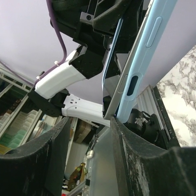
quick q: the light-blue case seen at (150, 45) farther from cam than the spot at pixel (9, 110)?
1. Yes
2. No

2.

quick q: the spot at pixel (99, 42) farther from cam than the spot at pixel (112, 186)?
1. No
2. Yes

1.

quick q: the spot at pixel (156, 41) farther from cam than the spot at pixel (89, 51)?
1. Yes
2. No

2.

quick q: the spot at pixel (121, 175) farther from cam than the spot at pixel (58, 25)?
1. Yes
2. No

2.

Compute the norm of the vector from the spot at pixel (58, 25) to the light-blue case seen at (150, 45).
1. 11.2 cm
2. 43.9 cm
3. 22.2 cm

3.

